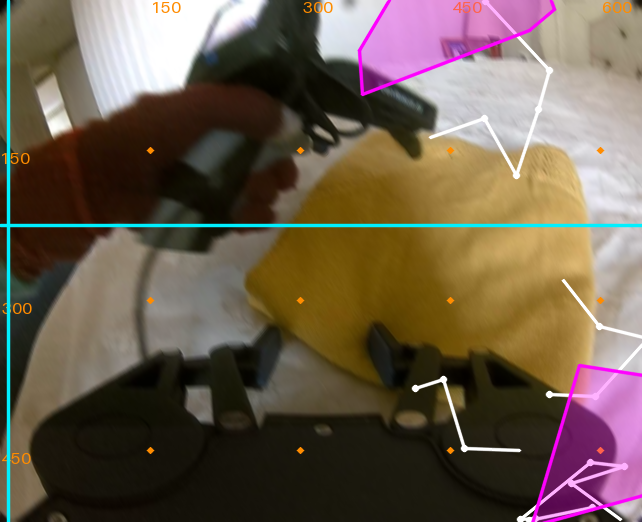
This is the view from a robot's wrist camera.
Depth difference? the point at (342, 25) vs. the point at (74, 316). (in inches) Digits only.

32.6

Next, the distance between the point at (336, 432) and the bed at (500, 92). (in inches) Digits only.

24.5

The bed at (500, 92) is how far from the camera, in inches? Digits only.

16.7

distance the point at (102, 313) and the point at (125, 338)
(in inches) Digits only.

2.1

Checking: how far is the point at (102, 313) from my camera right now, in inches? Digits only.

7.5

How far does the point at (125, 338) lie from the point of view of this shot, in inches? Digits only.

6.5

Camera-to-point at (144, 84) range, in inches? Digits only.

39.6

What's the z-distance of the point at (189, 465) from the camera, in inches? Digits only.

1.6

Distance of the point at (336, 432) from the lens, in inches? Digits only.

2.2

